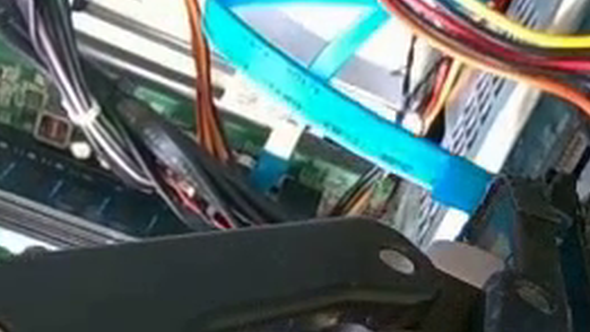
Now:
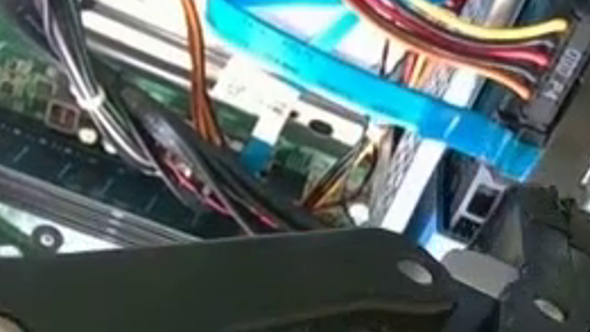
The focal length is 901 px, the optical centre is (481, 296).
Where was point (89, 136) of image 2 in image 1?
[82, 151]
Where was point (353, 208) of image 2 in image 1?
hidden
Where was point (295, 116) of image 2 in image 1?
[309, 129]
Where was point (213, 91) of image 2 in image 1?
[221, 100]
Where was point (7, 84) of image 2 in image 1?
out of view
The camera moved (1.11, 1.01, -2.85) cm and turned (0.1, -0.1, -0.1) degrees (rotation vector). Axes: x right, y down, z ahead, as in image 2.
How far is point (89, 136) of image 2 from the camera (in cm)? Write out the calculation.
Same point in image 1: (82, 151)
Lens distortion: small
With the camera's turn undone = (82, 151) rotated by (-0.1, 0.1, 0.1) degrees = (84, 152)
Disparity in y = 152 - 136 = 16 px
Pixels from centre = 152 - 296 = -144 px
Depth = (focal length · move down - pixels from centre · move ahead) / disparity = (901 · 1.01 - (-144) · (-2.85)) / 16 = (910.01 - 410.4) / 16 = 499.61 / 16 = 31.2 cm
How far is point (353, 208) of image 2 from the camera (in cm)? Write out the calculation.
Same point in image 1: hidden, so can't triangulate
Depth by eye ≈ 29.4 cm
